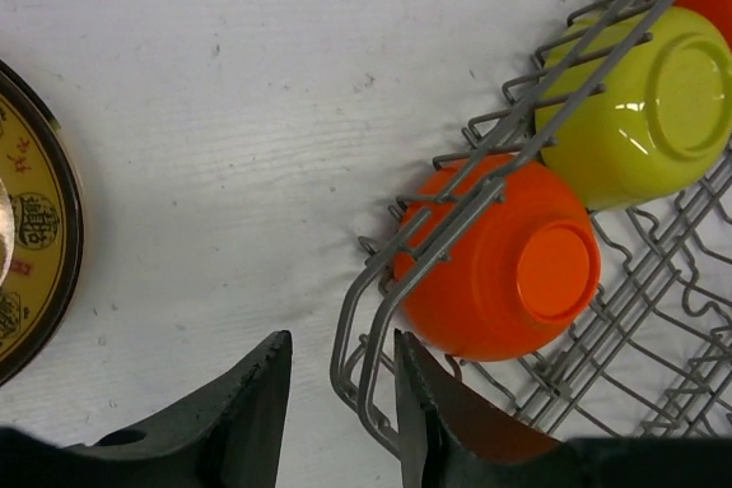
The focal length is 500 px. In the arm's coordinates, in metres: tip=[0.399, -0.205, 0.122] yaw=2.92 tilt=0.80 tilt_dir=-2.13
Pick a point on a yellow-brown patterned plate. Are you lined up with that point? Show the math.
Yellow-brown patterned plate: at (17, 219)
Going straight down, the gripper lands at: (275, 312)
Gap right in the picture ≈ -0.104 m
Gap up in the picture ≈ 0.044 m
Picture right, in the arm's axes = (cos(yaw), sin(yaw)) = (cos(2.92), sin(2.92)) = (-0.976, 0.220)
Picture up, in the arm's axes = (-sin(yaw), cos(yaw)) = (-0.220, -0.976)
Move = gap right × picture right + gap up × picture up = -0.104 × (-0.976, 0.220) + 0.044 × (-0.220, -0.976) = (0.092, -0.066) m
Goal = tip + move = (0.399, -0.205) + (0.092, -0.066) = (0.491, -0.271) m
Length of the move = √(0.092² + (-0.066)²) = 0.113 m
Lined up (within 0.02 m)? 0.113 ≥ 0.02, so no
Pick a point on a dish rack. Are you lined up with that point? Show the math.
Dish rack: at (658, 359)
Going straight down, the gripper lands at: (275, 312)
Gap right in the picture ≈ 0.249 m
Gap up in the picture ≈ -0.040 m
Picture right, in the arm's axes = (cos(yaw), sin(yaw)) = (cos(2.92), sin(2.92)) = (-0.976, 0.220)
Picture up, in the arm's axes = (-sin(yaw), cos(yaw)) = (-0.220, -0.976)
Move = gap right × picture right + gap up × picture up = 0.249 × (-0.976, 0.220) + (-0.040) × (-0.220, -0.976) = (-0.234, 0.094) m
Goal = tip + move = (0.399, -0.205) + (-0.234, 0.094) = (0.165, -0.111) m
Length of the move = √((-0.234)² + 0.094²) = 0.252 m
Lined up (within 0.02 m)? 0.252 ≥ 0.02, so no
